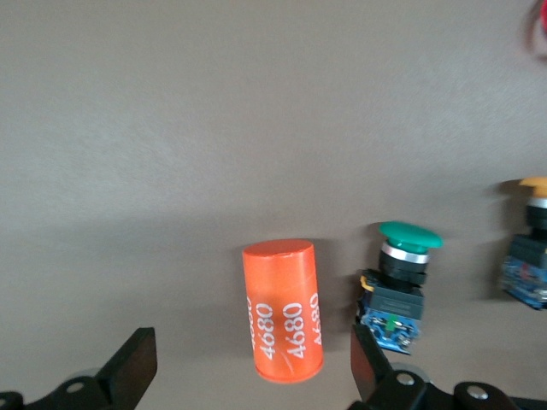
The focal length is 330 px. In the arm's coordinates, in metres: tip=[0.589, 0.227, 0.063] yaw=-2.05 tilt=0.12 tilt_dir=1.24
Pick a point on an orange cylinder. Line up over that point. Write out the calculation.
Orange cylinder: at (279, 266)
Going straight down, the gripper lands at: (265, 306)
Offset right in the picture ~ 0.009 m
Offset up in the picture ~ 0.024 m
Picture right, in the arm's axes = (cos(yaw), sin(yaw)) = (cos(-2.05), sin(-2.05)) = (-0.461, -0.887)
Picture up, in the arm's axes = (-sin(yaw), cos(yaw)) = (0.887, -0.461)
Move = offset right * picture right + offset up * picture up = 0.009 * (-0.461, -0.887) + 0.024 * (0.887, -0.461) = (0.017, -0.019) m
New position = tip + move = (0.589, 0.227) + (0.017, -0.019) = (0.606, 0.208) m
Length of the move = sqrt(0.017**2 + (-0.019)**2) = 0.025 m
Already lined up (within 0.02 m)? 0.025 >= 0.02, so no
